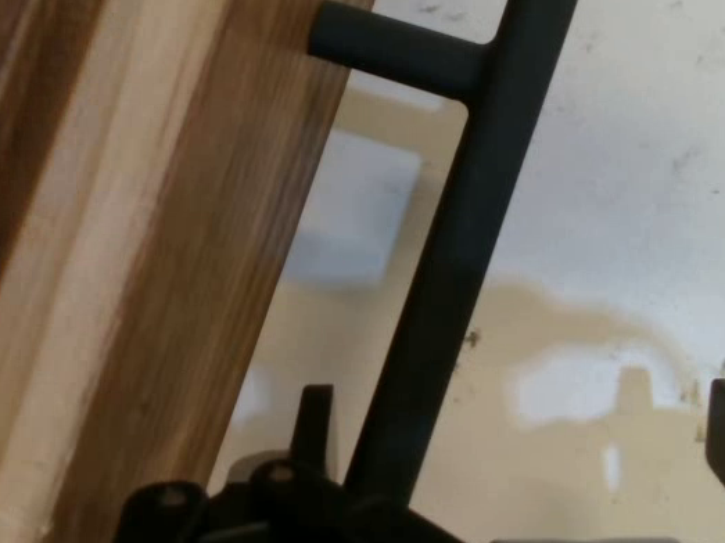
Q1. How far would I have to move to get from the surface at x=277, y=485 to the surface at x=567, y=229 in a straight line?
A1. 0.155 meters

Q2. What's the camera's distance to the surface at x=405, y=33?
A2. 0.182 meters

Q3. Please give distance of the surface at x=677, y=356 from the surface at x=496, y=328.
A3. 0.052 meters

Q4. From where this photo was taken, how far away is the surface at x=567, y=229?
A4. 0.251 meters

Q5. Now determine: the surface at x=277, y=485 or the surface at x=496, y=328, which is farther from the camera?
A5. the surface at x=496, y=328

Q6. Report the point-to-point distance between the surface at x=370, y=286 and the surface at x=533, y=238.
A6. 0.051 meters

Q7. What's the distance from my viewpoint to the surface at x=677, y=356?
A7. 0.244 meters

